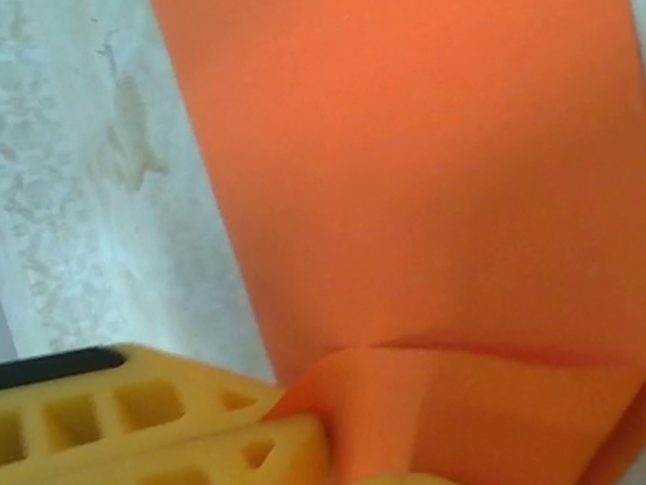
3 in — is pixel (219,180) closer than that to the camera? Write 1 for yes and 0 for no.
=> 0
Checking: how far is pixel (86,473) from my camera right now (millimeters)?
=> 102 mm.
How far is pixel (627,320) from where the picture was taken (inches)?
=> Its depth is about 2.5 in.
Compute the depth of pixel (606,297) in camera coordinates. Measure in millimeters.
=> About 65 mm.
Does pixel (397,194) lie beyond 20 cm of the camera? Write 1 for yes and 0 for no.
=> 0
